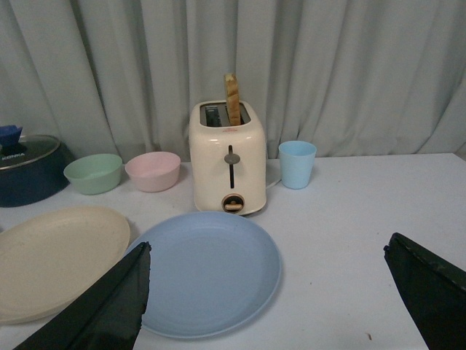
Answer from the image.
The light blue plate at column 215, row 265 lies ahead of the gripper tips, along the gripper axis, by 23.3 centimetres.
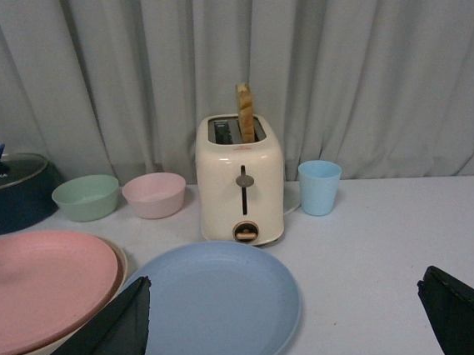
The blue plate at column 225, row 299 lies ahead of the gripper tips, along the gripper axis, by 24.0 centimetres.
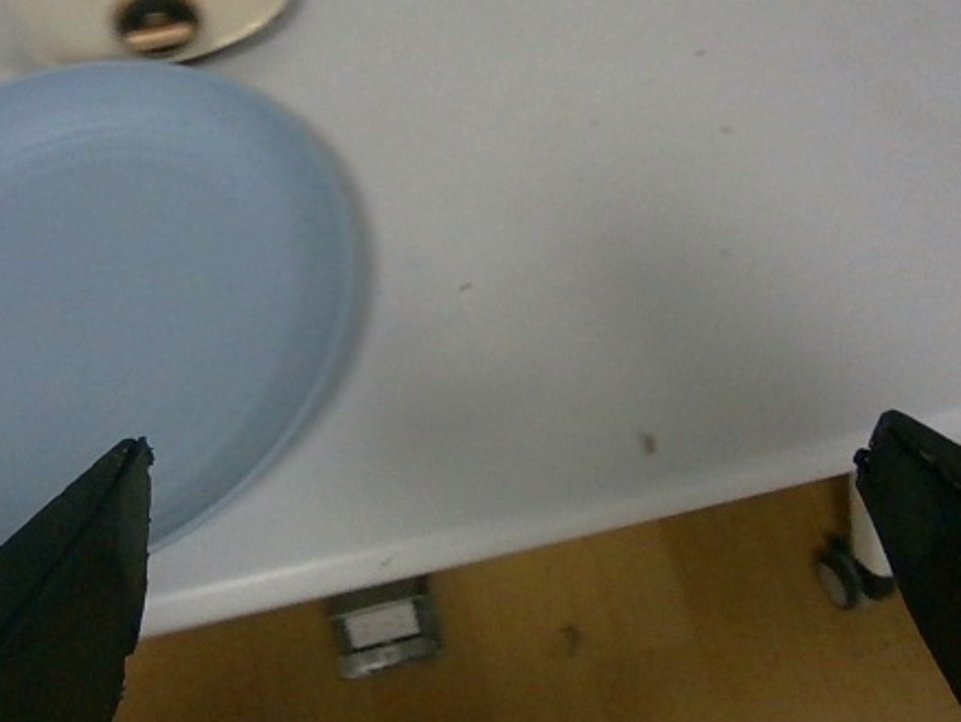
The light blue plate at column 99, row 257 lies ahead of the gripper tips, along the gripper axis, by 24.0 centimetres.
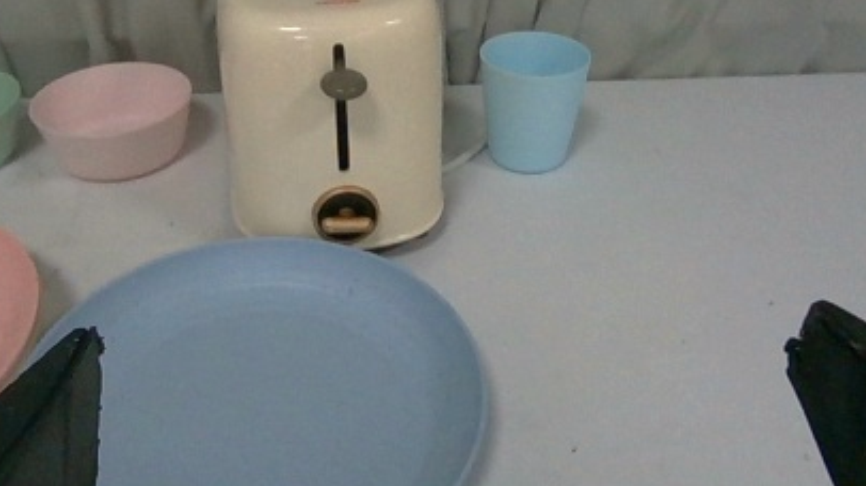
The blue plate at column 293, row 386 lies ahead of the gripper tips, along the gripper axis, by 24.0 centimetres.
